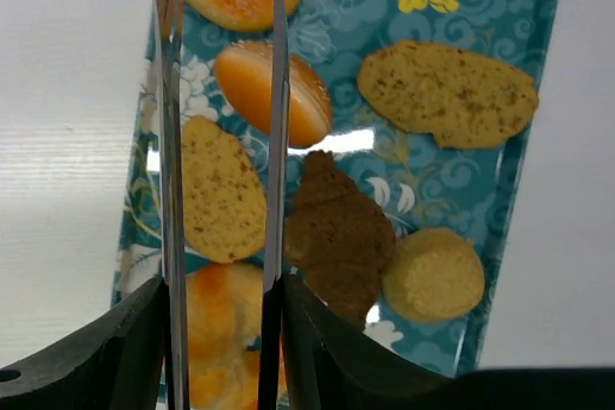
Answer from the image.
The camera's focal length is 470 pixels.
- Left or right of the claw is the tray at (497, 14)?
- right
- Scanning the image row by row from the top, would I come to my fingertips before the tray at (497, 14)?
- No.
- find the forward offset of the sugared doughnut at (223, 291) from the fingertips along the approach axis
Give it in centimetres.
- 7.9 centimetres along the approach axis.
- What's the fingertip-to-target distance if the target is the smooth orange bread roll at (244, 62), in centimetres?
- I'd put it at 18.1 centimetres.
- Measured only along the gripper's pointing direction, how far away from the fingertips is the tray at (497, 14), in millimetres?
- Close to 232 millimetres.
